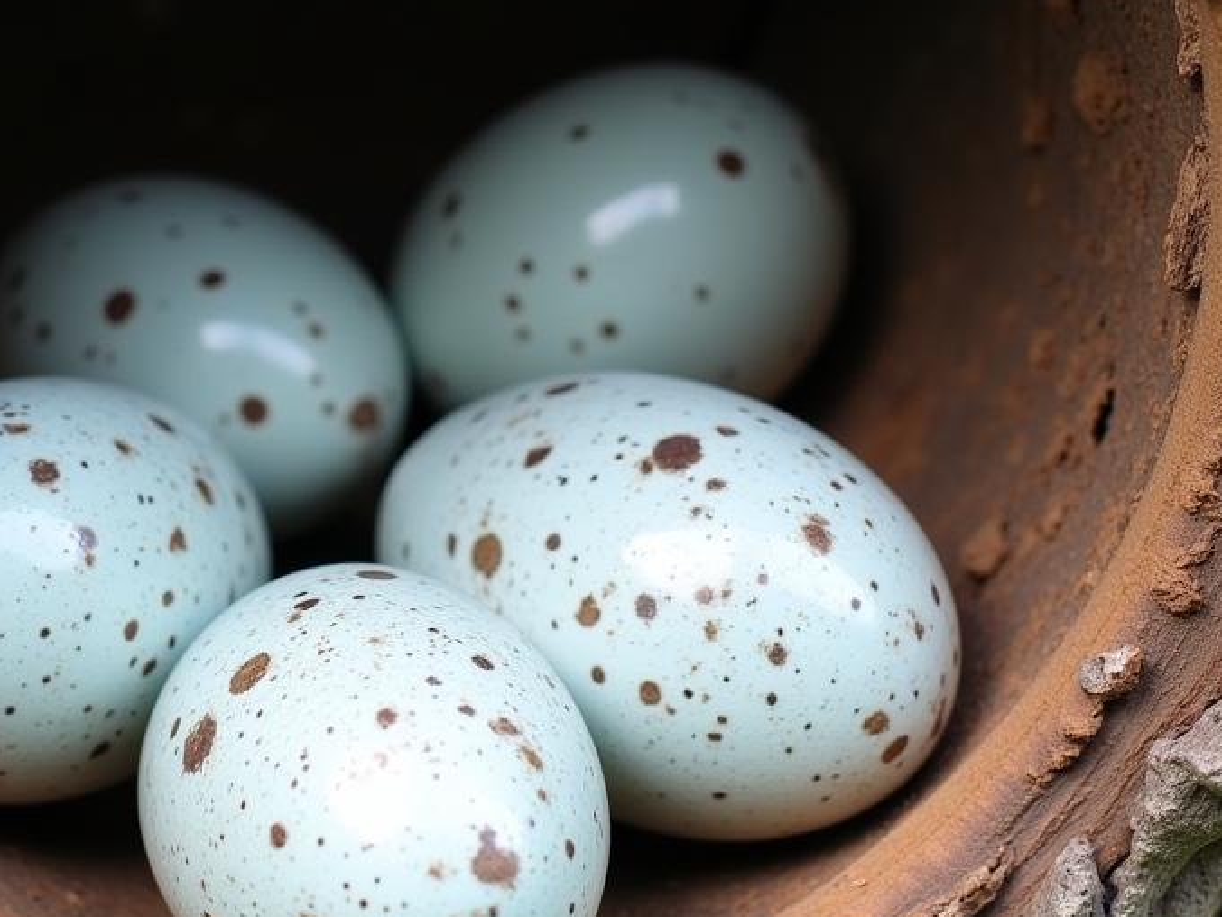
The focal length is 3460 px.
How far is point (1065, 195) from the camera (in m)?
0.184
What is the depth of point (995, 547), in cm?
18.2
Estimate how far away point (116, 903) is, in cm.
17.7
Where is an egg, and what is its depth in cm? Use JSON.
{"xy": [694, 591], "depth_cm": 16.8}
